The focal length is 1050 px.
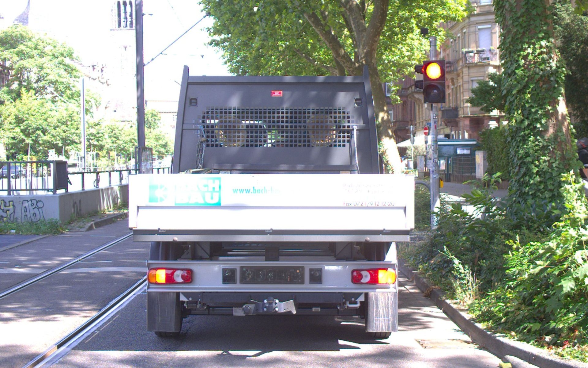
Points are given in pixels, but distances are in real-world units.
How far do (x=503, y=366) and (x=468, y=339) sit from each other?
1.12 metres

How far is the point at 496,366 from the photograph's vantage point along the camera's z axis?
784cm

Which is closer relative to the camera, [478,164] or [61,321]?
[61,321]

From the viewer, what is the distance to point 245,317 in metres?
8.91

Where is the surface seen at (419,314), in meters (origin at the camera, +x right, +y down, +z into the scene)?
(1.26, 1.31, 10.38)

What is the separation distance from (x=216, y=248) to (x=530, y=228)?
384 centimetres

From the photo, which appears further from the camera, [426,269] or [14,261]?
[14,261]

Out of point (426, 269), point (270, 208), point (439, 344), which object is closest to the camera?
point (270, 208)

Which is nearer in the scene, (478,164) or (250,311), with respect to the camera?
(250,311)

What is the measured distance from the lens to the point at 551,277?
317 inches

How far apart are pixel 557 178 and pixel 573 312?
483cm

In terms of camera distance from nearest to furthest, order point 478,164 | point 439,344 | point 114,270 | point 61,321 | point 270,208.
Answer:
1. point 270,208
2. point 439,344
3. point 61,321
4. point 114,270
5. point 478,164

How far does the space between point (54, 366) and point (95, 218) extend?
638 inches

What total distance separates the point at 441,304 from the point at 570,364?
3798 millimetres

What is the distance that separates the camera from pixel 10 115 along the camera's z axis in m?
78.6

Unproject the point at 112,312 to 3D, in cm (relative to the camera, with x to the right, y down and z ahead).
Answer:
(-179, 131, 1048)

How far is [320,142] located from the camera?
32.9 ft

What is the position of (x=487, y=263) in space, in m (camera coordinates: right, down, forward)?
(2.14, 0.90, 11.48)

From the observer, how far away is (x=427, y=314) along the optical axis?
10293mm

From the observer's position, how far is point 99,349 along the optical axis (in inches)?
330

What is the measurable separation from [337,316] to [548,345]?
179 centimetres

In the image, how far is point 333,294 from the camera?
26.3 ft

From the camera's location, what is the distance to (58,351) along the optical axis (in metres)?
8.38
